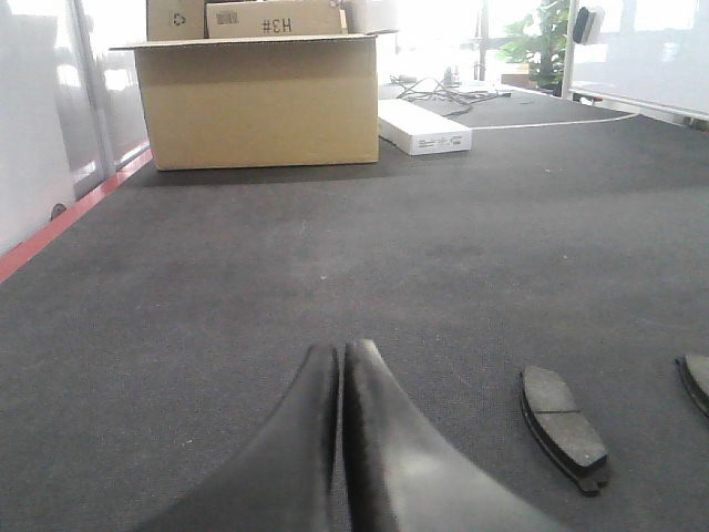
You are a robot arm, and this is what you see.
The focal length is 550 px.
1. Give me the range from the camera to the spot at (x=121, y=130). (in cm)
126.0 centimeters
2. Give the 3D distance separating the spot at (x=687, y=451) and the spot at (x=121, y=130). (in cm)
122.9 centimeters
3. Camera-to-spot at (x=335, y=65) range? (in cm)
105.2 centimeters
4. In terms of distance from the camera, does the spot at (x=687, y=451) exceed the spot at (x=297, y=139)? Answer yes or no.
no
